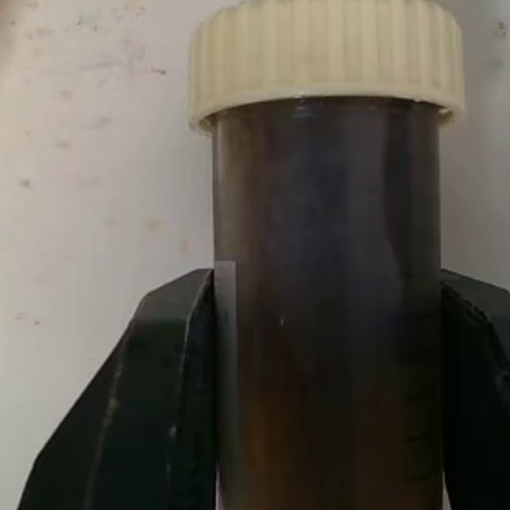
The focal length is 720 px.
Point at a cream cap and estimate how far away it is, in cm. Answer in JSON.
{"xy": [331, 40], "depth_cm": 7.7}
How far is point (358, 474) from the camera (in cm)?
7.8
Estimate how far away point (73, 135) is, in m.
0.11
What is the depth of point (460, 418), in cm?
8.1
